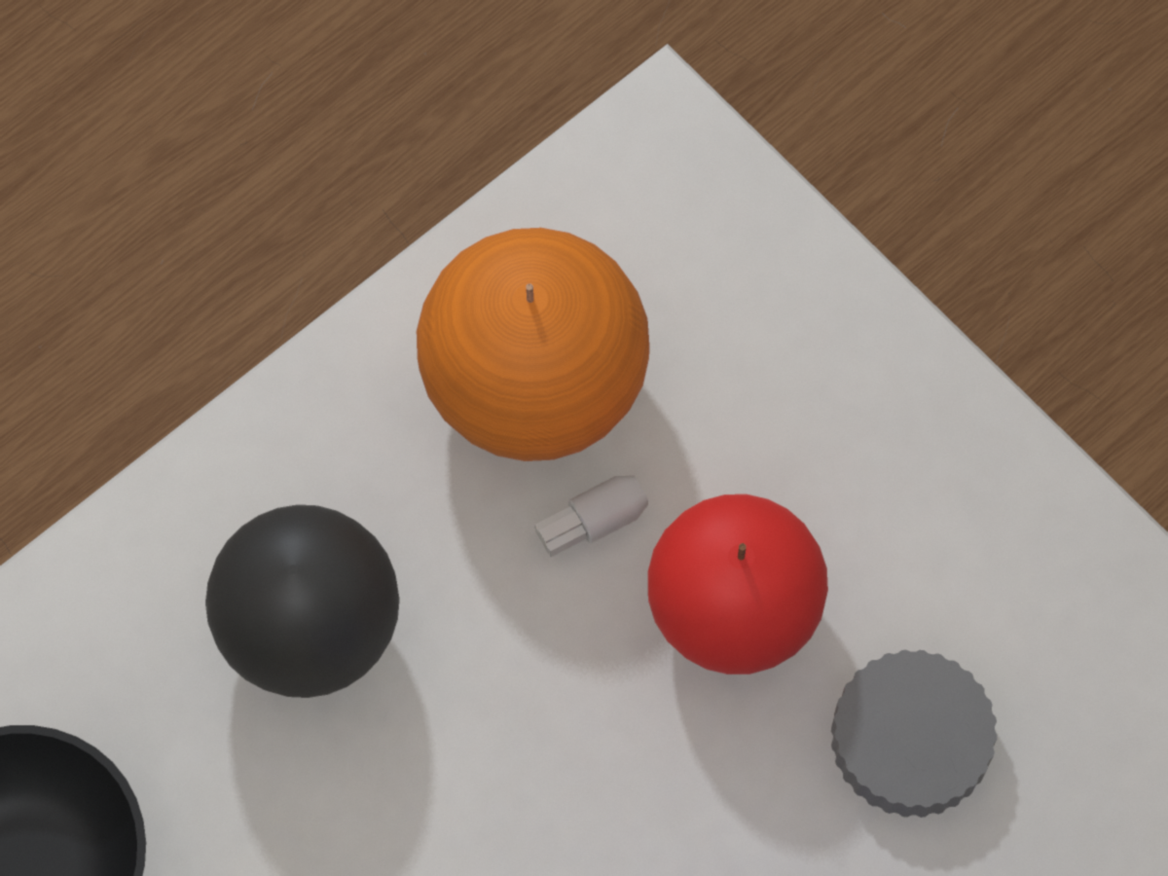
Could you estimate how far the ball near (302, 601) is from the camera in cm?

91.5 cm

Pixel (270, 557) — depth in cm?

92.0 cm

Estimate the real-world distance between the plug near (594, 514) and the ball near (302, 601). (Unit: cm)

12.0 cm

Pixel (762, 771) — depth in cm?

95.9 cm

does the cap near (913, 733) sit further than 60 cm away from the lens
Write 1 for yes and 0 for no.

1

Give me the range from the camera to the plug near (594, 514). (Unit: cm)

98.0 cm

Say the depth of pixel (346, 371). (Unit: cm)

101.6 cm

